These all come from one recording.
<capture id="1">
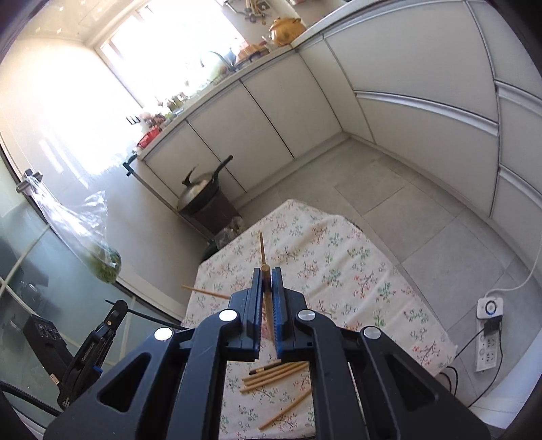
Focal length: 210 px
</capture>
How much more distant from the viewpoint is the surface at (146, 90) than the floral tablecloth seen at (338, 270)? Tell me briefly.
By about 0.937 m.
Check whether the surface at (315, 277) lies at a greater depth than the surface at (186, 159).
Nope.
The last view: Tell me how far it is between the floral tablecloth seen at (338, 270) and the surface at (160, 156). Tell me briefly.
Around 1.243 m.
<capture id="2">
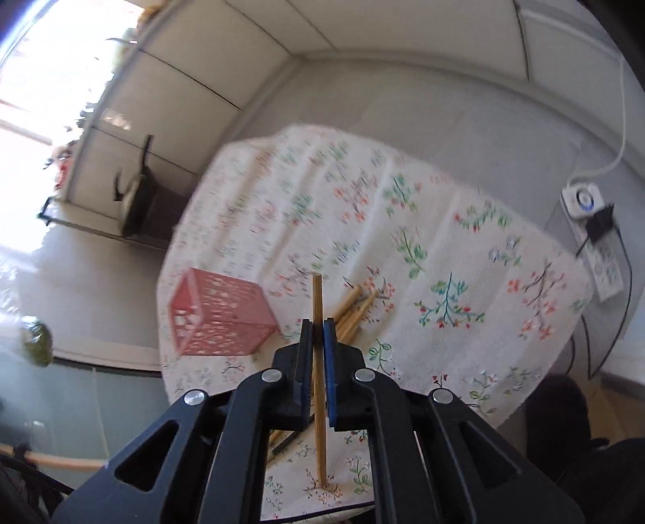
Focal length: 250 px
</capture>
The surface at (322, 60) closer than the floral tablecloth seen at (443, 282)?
Nope.
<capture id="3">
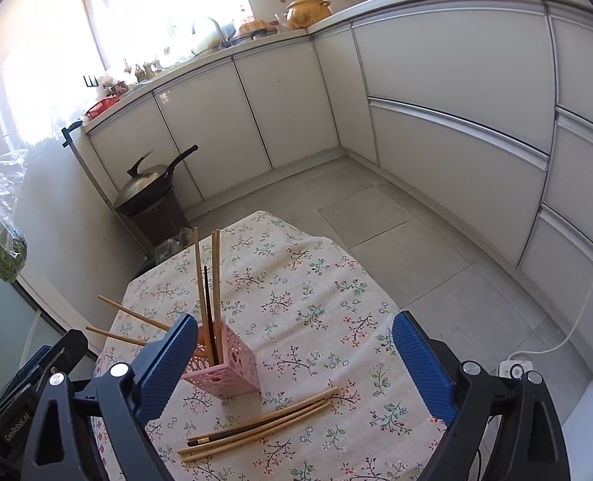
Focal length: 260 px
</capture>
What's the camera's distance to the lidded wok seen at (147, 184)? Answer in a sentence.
The lidded wok seen at (147, 184) sits about 0.872 m away.
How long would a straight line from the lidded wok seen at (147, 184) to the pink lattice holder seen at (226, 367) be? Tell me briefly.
0.879 m or so.
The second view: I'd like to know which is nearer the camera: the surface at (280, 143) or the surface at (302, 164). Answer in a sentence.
The surface at (302, 164) is in front.
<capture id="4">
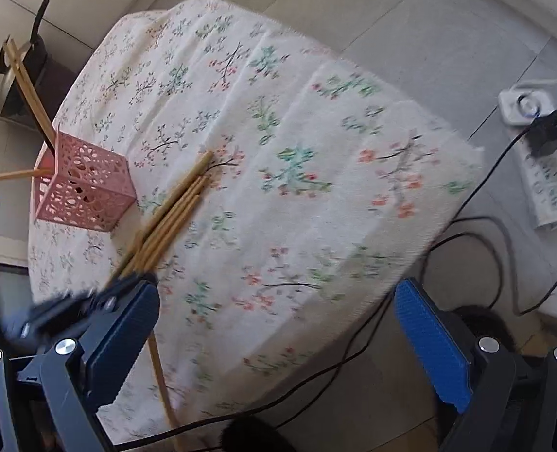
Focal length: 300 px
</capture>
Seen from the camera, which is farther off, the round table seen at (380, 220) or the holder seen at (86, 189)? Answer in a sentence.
I'd go with the holder.
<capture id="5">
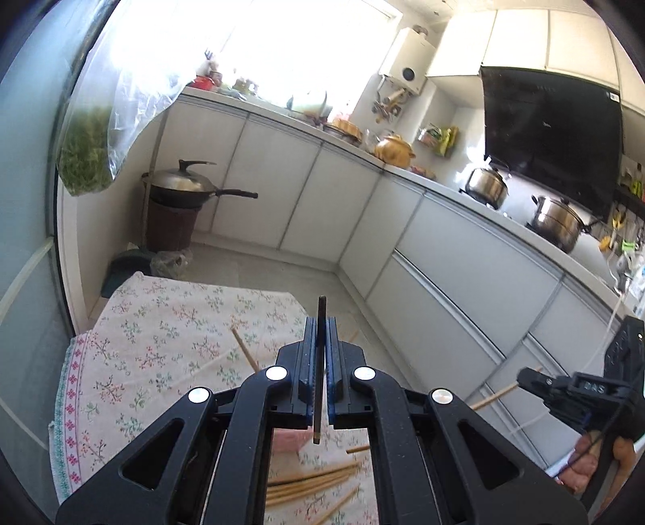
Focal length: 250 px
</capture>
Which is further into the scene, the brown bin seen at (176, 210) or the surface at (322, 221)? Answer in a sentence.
The surface at (322, 221) is the farther one.
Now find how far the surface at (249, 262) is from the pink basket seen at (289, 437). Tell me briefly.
Best guess: 1.142 m.
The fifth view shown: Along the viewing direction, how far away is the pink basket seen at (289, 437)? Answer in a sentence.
I'd estimate 0.275 m.
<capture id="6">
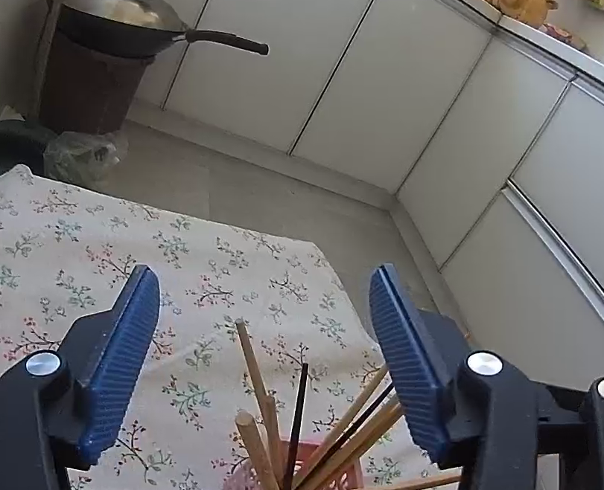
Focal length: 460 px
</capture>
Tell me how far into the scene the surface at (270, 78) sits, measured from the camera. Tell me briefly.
About 1.200 m from the camera.
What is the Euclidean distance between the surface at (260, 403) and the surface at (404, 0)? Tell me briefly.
Roughly 1.167 m.
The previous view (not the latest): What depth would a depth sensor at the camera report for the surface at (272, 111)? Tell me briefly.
1.002 m, roughly.
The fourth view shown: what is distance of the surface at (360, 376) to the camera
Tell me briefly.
Close to 0.412 m.
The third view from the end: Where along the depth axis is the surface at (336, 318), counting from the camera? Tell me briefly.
About 0.190 m.
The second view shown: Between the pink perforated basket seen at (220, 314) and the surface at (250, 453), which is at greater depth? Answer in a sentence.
It's the pink perforated basket seen at (220, 314).
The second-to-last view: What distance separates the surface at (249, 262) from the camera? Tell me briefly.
Maybe 1.332 m.
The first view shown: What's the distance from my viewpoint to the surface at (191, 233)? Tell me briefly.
Close to 1.276 m.
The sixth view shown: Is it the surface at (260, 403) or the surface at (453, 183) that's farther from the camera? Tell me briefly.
Probably the surface at (453, 183).
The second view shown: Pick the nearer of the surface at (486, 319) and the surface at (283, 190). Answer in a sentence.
The surface at (486, 319) is closer.
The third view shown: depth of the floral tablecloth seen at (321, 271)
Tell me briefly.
Looks like 0.461 m.
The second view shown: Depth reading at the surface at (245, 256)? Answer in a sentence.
It's 0.347 m away.
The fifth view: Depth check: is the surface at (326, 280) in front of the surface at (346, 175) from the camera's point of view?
Nope.
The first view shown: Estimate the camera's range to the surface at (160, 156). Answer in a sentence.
I'd say 1.167 m.
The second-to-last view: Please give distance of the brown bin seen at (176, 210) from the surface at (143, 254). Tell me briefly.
approx 0.218 m
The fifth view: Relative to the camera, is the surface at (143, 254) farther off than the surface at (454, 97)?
Nope.
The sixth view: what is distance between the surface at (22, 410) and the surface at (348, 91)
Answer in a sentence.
My estimate is 1.299 m.
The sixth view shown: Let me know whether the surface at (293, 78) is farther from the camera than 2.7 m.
Nope.
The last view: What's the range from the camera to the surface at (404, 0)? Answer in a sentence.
The surface at (404, 0) sits about 1.104 m away.
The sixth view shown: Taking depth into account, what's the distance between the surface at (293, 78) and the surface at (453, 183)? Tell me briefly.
0.551 m or so.
